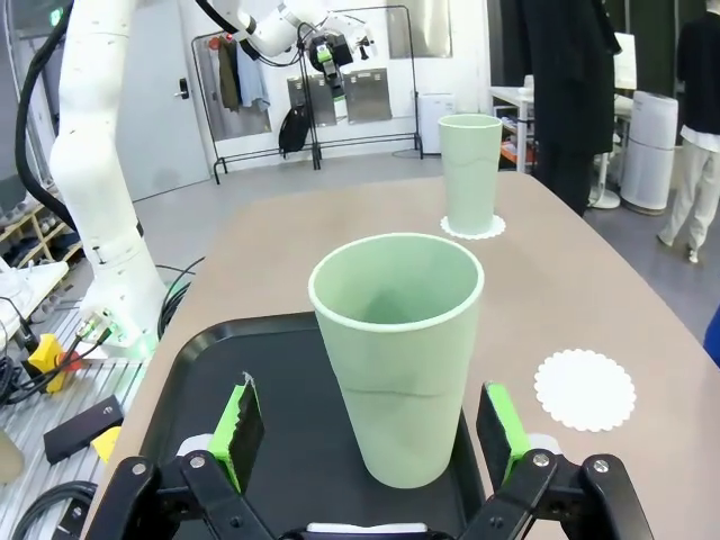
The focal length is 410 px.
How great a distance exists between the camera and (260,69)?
10.979ft

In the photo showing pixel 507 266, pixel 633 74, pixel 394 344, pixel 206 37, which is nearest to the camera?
pixel 394 344

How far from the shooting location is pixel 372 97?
3.593m

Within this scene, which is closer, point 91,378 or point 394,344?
point 394,344

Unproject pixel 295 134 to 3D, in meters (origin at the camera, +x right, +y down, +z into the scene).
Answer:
(-0.651, -1.404, 3.652)

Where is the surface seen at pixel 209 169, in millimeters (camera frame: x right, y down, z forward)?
(-1571, -1157, 3846)

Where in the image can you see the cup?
(396,350)

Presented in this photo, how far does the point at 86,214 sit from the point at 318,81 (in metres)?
3.449

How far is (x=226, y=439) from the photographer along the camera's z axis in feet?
0.341

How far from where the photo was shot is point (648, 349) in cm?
33.3

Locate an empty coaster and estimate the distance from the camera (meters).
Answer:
(584, 388), 0.310 meters

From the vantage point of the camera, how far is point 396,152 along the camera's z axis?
388.8cm

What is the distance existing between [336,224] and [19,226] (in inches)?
106.37

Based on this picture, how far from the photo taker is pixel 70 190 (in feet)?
1.514

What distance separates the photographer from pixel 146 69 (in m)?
3.170

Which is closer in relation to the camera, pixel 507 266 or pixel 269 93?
pixel 507 266

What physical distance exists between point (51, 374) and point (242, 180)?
3.459m

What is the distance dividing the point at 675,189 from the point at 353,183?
277.7cm

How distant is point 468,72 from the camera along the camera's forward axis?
136.66 inches
